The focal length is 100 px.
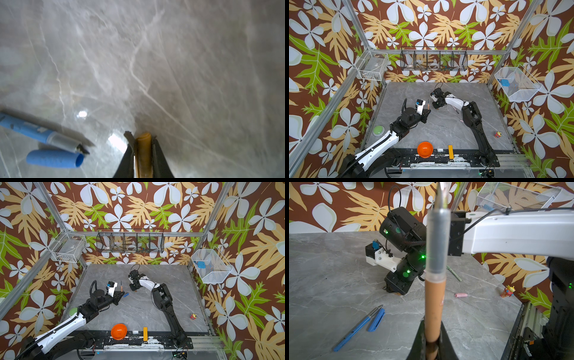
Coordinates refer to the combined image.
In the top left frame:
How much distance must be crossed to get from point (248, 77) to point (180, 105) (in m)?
0.060

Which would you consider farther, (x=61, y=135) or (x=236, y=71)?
(x=61, y=135)

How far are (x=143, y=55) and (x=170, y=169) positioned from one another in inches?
4.17

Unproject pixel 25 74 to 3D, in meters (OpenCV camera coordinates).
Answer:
(-0.129, -0.014, 0.110)

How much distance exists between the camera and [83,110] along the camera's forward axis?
4.12 inches

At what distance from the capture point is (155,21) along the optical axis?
90mm

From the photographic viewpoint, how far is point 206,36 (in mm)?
86

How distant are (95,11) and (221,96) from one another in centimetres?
13.7

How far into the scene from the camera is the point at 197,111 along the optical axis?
9.1 centimetres

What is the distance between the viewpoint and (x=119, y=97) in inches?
3.90

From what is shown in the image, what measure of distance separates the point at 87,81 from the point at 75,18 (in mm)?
59

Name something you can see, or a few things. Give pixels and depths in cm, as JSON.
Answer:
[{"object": "blue pen", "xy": [31, 129], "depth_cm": 10.4}, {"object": "stubby brown cap", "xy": [144, 148], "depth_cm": 9.0}]

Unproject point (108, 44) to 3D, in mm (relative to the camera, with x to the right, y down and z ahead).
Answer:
(-32, -39, 96)

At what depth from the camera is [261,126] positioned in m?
0.086

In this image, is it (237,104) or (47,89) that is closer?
(237,104)

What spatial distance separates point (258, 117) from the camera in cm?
8.6

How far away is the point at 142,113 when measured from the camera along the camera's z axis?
0.319 ft
